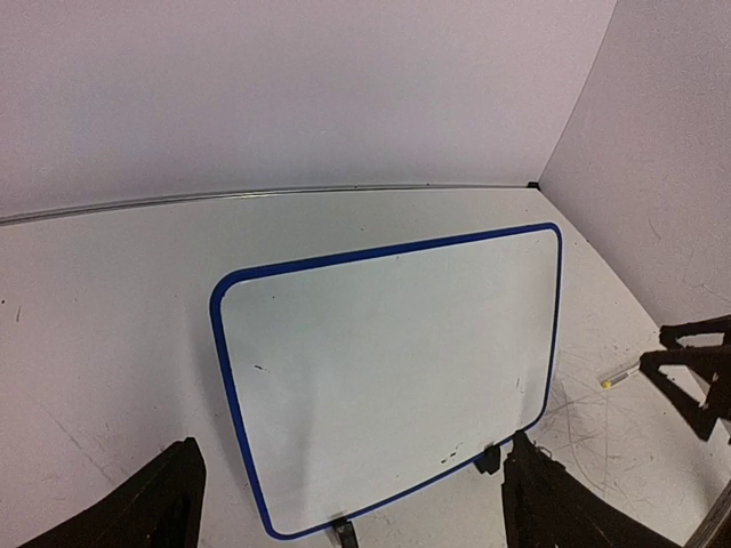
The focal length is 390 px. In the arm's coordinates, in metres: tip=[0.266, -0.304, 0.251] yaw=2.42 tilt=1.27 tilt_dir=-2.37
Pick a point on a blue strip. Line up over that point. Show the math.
Blue strip: at (255, 273)
Going straight down, the gripper lands at: (286, 545)
Gap right in the picture ≈ -0.044 m
Gap up in the picture ≈ 0.113 m
Picture right, in the arm's axes = (cos(yaw), sin(yaw)) = (cos(2.42), sin(2.42)) = (-0.751, 0.661)
Picture up, in the arm's axes = (-sin(yaw), cos(yaw)) = (-0.661, -0.751)
Move = gap right · picture right + gap up · picture up = -0.044 · (-0.751, 0.661) + 0.113 · (-0.661, -0.751) = (-0.042, -0.114) m
Goal = tip + move = (0.266, -0.304) + (-0.042, -0.114) = (0.224, -0.418) m
Length of the move = √((-0.042)² + (-0.114)²) = 0.121 m
Already lined up (within 0.02 m)? 0.121 ≥ 0.02, so no
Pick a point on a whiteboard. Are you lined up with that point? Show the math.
Whiteboard: at (379, 364)
Going straight down, the gripper lands at: (286, 545)
Gap right in the picture ≈ 0.041 m
Gap up in the picture ≈ 0.104 m
Picture right, in the arm's axes = (cos(yaw), sin(yaw)) = (cos(2.42), sin(2.42)) = (-0.751, 0.661)
Picture up, in the arm's axes = (-sin(yaw), cos(yaw)) = (-0.661, -0.751)
Move = gap right · picture right + gap up · picture up = 0.041 · (-0.751, 0.661) + 0.104 · (-0.661, -0.751) = (-0.100, -0.051) m
Goal = tip + move = (0.266, -0.304) + (-0.100, -0.051) = (0.166, -0.355) m
Length of the move = √((-0.100)² + (-0.051)²) = 0.112 m
Lined up (within 0.02 m)? 0.112 ≥ 0.02, so no
